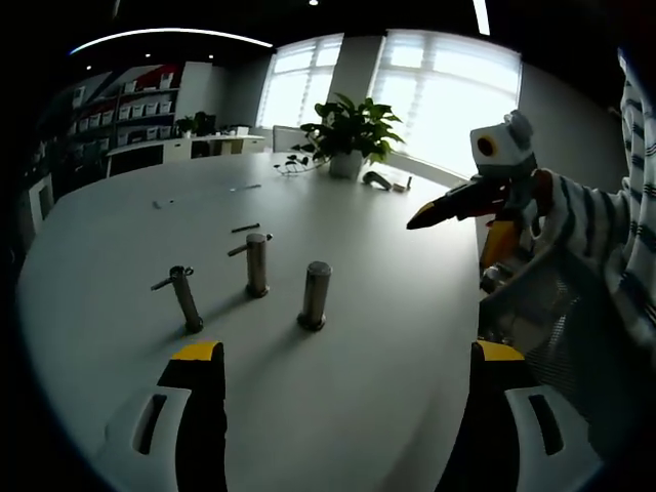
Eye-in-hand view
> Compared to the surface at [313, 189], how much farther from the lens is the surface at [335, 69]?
The gap is 1.64 m.
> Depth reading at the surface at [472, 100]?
Roughly 1.64 m from the viewpoint.
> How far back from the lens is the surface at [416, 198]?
About 0.86 m from the camera.
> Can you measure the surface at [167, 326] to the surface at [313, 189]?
Estimated: 0.54 m.
